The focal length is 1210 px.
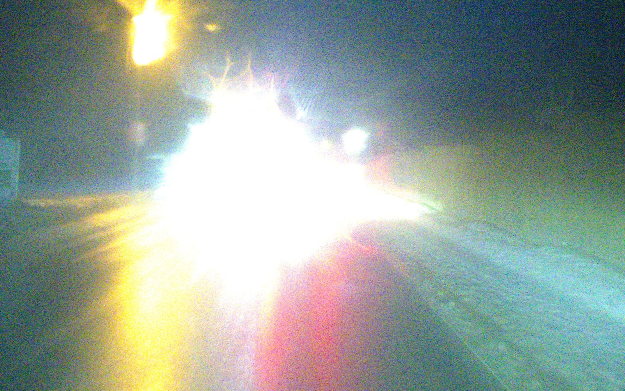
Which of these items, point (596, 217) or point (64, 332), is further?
point (596, 217)

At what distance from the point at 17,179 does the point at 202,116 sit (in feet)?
126

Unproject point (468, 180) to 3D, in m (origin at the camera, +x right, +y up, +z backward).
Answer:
(4.23, 0.41, -32.69)

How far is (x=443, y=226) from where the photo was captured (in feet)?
97.5

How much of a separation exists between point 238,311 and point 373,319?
5.00 feet

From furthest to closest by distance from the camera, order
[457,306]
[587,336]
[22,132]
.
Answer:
[22,132]
[457,306]
[587,336]

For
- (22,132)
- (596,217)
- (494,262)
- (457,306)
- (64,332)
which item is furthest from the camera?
(22,132)

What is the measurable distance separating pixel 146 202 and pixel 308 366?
112 ft

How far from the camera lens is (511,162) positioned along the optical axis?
25.4 meters

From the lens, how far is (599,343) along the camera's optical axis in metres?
10.4

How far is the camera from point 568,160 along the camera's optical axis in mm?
19700

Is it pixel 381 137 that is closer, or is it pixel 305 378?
pixel 305 378

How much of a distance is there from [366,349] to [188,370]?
6.45 feet

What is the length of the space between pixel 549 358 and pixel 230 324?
11.9ft

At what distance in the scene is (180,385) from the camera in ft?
28.8

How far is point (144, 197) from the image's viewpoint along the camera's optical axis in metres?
44.3

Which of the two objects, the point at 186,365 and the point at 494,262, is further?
the point at 494,262

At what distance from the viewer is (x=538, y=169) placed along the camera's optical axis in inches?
875

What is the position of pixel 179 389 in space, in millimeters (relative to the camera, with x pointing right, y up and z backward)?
(-954, -1382, -8681)

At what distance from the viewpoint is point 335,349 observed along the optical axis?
416 inches

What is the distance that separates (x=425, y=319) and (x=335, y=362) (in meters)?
3.03

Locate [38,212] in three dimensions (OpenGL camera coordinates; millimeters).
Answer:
(-6526, -410, -28779)

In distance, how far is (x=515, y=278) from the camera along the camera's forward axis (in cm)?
1654
